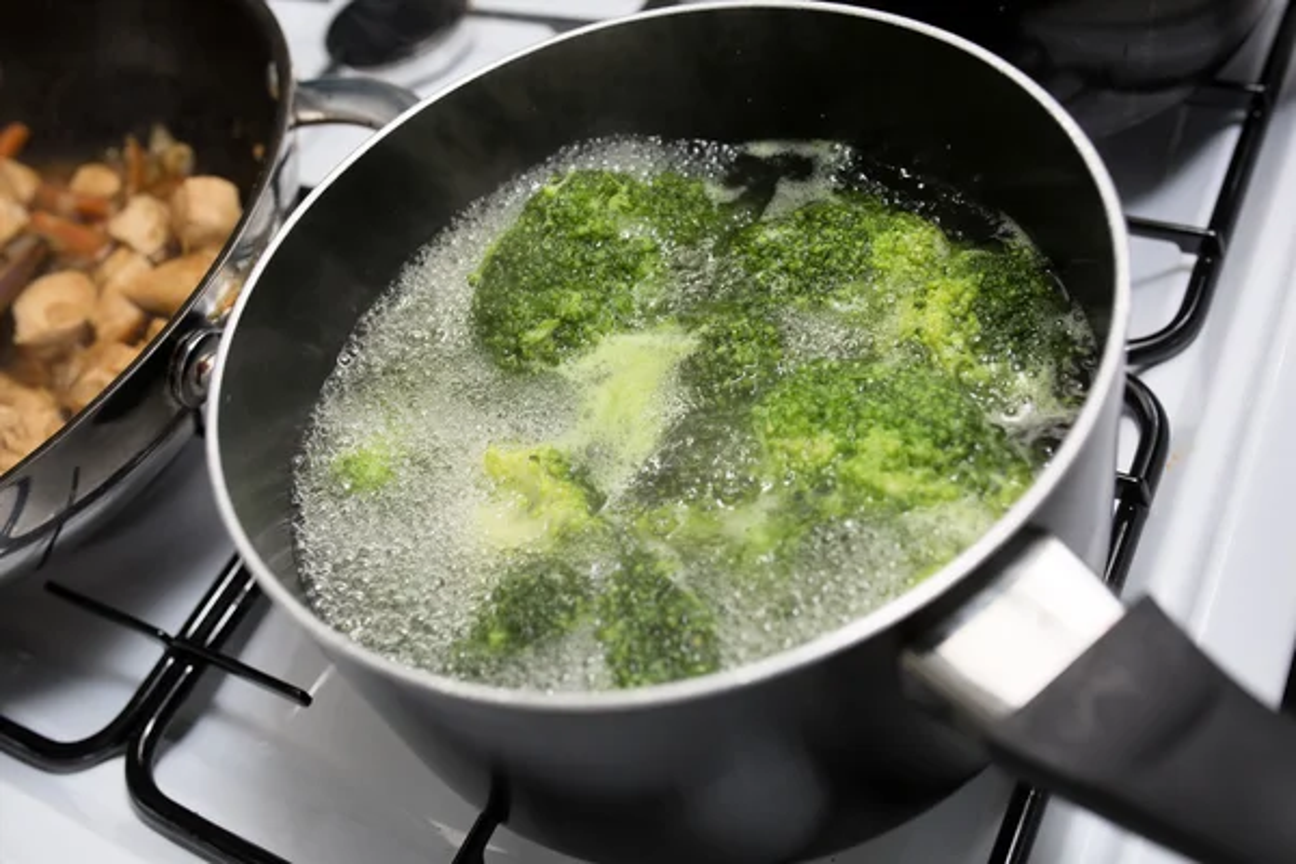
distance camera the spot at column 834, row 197 18.7 inches
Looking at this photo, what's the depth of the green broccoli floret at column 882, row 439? 15.8 inches
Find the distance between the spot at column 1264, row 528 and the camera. 17.3 inches
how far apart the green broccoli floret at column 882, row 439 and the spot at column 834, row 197 3.8 inches
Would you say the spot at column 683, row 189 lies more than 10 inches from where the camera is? Yes
